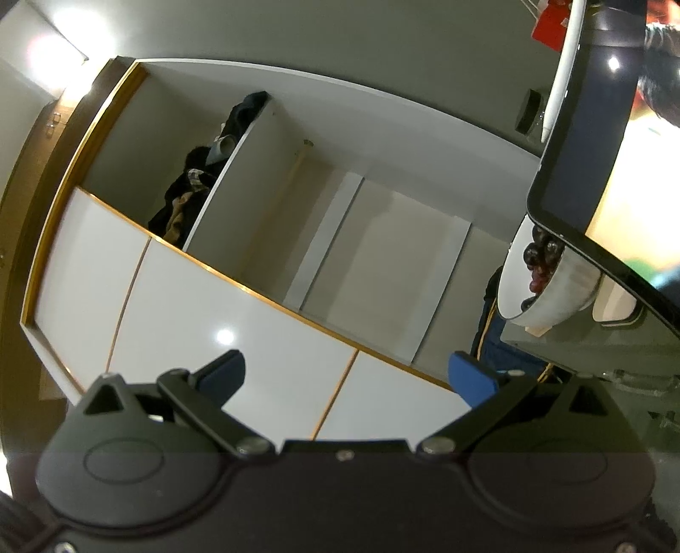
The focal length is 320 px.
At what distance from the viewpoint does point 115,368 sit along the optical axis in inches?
26.67

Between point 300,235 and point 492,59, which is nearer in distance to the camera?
point 492,59

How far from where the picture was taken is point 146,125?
3.121 ft

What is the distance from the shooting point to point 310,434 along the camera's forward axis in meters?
0.591

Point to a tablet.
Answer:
(595,162)

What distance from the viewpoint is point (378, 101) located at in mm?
668

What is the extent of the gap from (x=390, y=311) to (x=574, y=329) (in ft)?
2.781

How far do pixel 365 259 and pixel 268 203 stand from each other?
0.407 meters

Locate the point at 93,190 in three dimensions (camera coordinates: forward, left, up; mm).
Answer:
(866, 964, 335)

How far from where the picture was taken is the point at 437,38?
0.426m

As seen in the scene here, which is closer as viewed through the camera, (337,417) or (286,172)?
(337,417)

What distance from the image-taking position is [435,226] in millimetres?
1112

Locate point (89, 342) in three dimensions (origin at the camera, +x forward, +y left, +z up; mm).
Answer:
(702, 784, -189)

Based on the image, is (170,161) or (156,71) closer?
(156,71)

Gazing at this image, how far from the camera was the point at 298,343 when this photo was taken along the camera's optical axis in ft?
2.020

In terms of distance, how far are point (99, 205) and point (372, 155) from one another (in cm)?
90.4

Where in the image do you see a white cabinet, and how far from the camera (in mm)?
(237, 332), 637 mm

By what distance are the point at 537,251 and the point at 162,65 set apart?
4.003ft

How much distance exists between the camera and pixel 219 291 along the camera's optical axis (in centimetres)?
65.4
